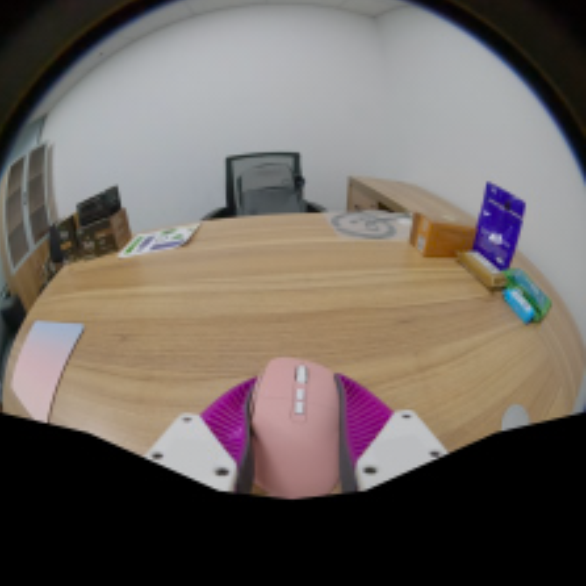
Query: depth from camera for pixel [135, 261]
(in mm) Reply in plain English.
Result: The depth of pixel [135, 261] is 408 mm.
Query: Find the depth of pixel [429, 227]. (in mm) Reply in plain English.
Result: Looking through the camera, pixel [429, 227] is about 367 mm away.
Query: Depth of pixel [111, 387] from the viewer in mm? Reply in plain English.
Result: From where the picture was taken, pixel [111, 387] is about 175 mm away.
Query: Looking at this photo, what's the depth of pixel [264, 235] in mm? Reply in plain English.
Result: From where the picture was taken, pixel [264, 235] is about 477 mm away.
Query: Where along the depth axis is pixel [169, 190], counting from the camera in mm? Reply in plain English.
Result: From the viewpoint of this photo, pixel [169, 190] is 1465 mm away.
Query: I'd like the distance from the camera to pixel [311, 203]. (in mm) Reply in plain English.
Result: Pixel [311, 203] has a depth from the camera of 1157 mm.
Query: What is the Euclidean distance between pixel [169, 190] and pixel [429, 227] in mm? Reply in plain English.
Result: The real-world distance between pixel [169, 190] and pixel [429, 227] is approximately 1770 mm.
Query: depth from camera for pixel [195, 450]
(in mm) Reply in plain English.
Result: The depth of pixel [195, 450] is 67 mm.
